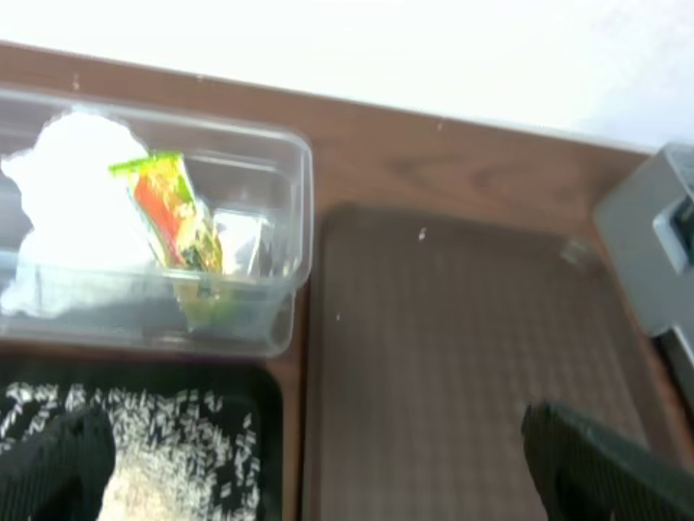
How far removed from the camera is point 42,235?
0.344m

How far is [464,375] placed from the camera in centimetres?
38.8

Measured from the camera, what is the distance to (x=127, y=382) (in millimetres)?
314

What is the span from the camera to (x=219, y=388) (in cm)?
32.7

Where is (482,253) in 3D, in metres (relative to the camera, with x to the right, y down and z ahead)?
(0.131, -0.006, 0.470)

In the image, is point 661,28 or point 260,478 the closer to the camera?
point 260,478

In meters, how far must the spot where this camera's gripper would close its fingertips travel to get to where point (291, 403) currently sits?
0.256

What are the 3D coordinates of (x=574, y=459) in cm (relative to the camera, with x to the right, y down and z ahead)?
(3.9, 3.4, 8.2)

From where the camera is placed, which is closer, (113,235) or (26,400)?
(26,400)

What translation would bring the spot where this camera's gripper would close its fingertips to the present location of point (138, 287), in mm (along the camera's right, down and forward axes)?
(-120, -18, 182)

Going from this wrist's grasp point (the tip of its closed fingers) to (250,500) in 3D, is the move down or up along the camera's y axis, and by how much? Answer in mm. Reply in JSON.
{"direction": "down", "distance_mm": 120}

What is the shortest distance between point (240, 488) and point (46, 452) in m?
0.257

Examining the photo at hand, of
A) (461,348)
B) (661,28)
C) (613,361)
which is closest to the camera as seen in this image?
(461,348)

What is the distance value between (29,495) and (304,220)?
0.247m

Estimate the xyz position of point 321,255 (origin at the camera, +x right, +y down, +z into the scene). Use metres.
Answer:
(-0.023, -0.004, 0.419)

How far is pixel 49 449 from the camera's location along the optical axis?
71 millimetres

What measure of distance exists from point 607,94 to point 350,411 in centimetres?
48.6

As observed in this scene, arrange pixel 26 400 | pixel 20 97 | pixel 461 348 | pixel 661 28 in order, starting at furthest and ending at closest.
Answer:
pixel 661 28
pixel 461 348
pixel 20 97
pixel 26 400

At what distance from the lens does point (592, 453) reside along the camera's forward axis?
3.04 inches

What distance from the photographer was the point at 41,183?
338 millimetres

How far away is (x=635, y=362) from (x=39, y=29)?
0.671 metres

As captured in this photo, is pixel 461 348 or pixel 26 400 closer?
pixel 26 400

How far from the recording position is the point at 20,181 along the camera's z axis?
0.343m

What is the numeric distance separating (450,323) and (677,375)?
0.702 feet

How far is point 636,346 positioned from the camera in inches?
17.62

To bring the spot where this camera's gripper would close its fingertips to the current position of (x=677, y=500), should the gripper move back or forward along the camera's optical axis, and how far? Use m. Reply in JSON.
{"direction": "back", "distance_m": 0.034}

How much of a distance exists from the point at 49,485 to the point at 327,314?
0.318m
